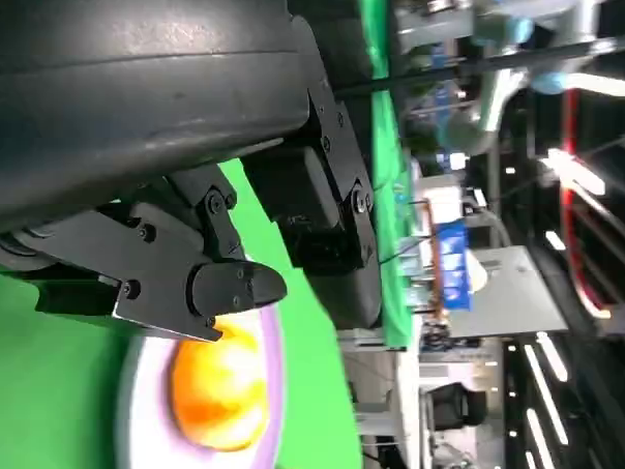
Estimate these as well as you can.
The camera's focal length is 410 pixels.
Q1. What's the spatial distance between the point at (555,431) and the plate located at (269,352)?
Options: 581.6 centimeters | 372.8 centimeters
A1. 581.6 centimeters

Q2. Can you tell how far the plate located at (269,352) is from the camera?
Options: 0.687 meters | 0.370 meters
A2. 0.370 meters

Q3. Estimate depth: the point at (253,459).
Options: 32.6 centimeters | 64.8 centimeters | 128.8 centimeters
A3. 32.6 centimeters

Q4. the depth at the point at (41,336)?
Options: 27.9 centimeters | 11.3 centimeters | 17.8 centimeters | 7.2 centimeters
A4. 17.8 centimeters

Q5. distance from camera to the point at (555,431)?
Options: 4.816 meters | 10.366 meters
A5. 4.816 meters

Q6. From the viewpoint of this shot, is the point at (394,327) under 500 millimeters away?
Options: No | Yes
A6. No

